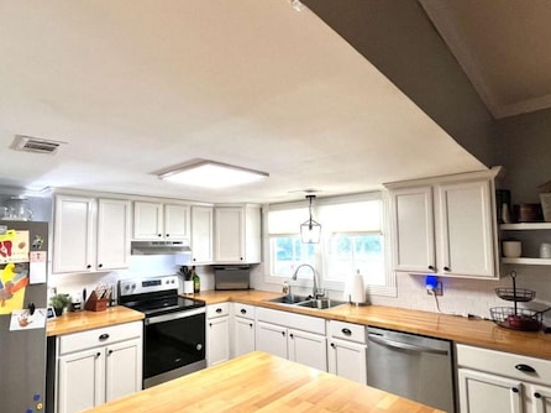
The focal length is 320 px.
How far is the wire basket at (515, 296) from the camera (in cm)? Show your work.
Opposite edges: (495, 293), (535, 295)
Physical size ≈ 30.2 cm
Size in the image = √((535 − 495)² + (295 − 293)²) = 40 px
Depth = focal length × physical size / size in the image = 320 × 30.2 / 40 = 241.6 cm
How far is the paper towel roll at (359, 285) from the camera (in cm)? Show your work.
Opposite edges: (357, 269), (358, 305)
Physical size ≈ 37.5 cm
Size in the image = √((358 − 357)² + (305 − 269)²) = 36 px
Depth = focal length × physical size / size in the image = 320 × 37.5 / 36 = 333.3 cm
